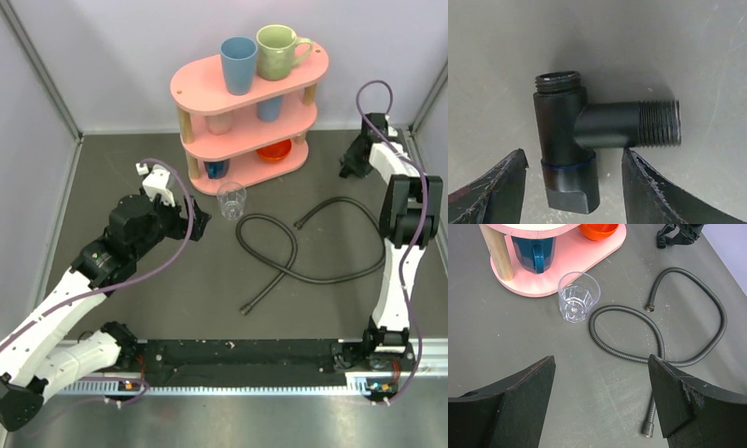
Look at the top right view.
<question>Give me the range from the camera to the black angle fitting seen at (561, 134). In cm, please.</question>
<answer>14.0 centimeters.</answer>
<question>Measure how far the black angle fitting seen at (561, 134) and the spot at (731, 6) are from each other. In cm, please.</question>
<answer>8.5 centimeters.</answer>
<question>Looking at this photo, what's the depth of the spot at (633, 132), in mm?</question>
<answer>136 millimeters.</answer>
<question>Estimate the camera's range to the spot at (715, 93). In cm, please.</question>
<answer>14.5 centimeters.</answer>
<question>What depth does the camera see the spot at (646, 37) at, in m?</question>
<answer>0.145 meters.</answer>
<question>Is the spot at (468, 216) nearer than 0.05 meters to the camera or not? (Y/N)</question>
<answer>N.</answer>
